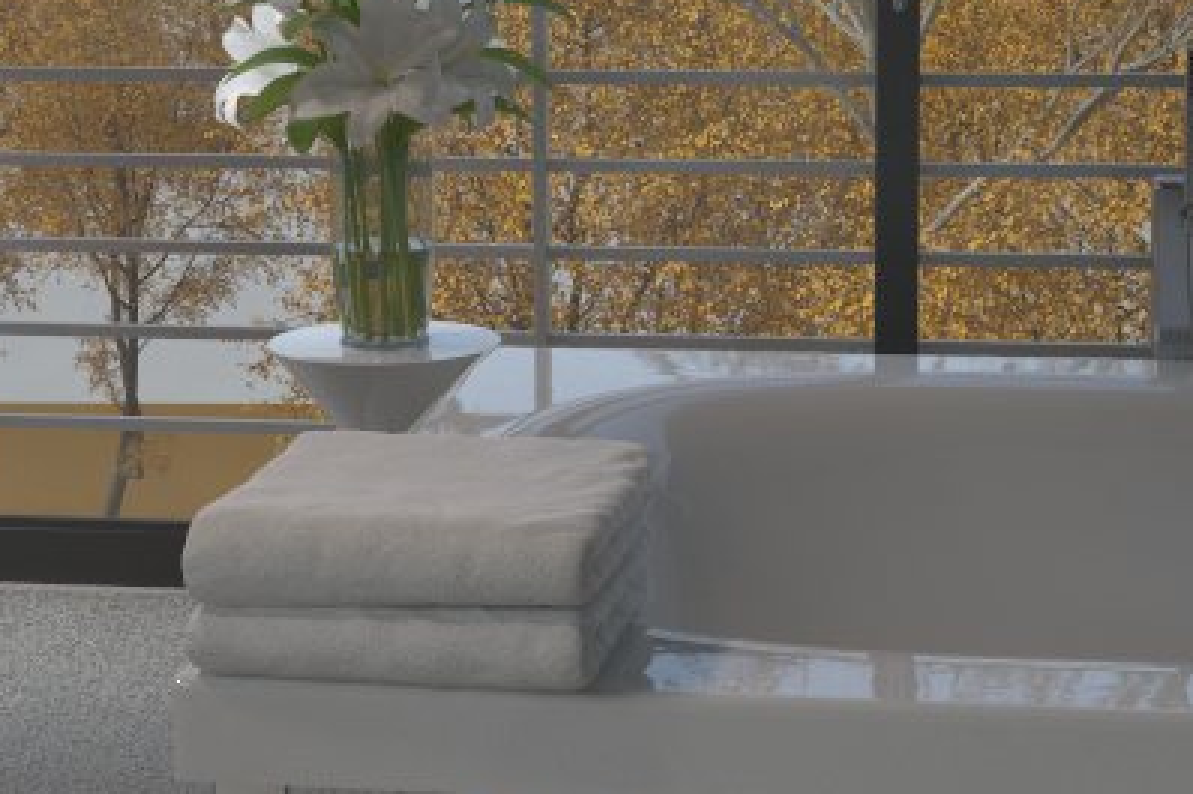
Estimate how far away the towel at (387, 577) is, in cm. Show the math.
Edges: (182, 559), (649, 577)
True size ≈ 37.4 cm
Size in the image = √((649 - 182)² + (577 - 559)²) = 467 px
Focal length ≈ 2660 px
Depth = focal length × true size / size in the image = 2660 × 37.4 / 467 = 213.0 cm
